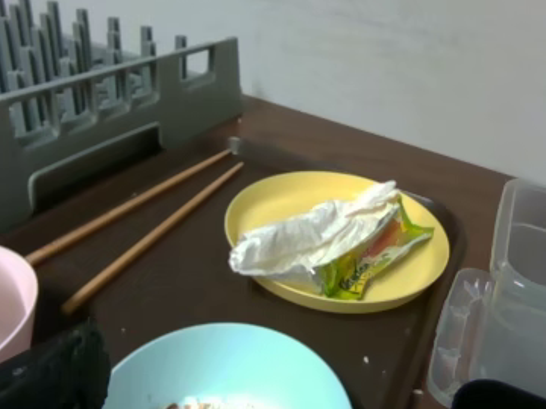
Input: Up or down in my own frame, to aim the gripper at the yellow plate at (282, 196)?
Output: down
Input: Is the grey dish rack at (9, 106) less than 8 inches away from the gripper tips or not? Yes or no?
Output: No.
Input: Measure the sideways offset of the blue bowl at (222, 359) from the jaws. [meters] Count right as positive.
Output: -0.067
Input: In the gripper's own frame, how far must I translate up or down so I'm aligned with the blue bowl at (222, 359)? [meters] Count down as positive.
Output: 0.125
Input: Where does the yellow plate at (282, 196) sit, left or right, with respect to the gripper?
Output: left
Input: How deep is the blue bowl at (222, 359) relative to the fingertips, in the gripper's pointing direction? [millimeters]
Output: 133
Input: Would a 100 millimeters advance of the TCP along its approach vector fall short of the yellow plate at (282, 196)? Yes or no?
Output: Yes.
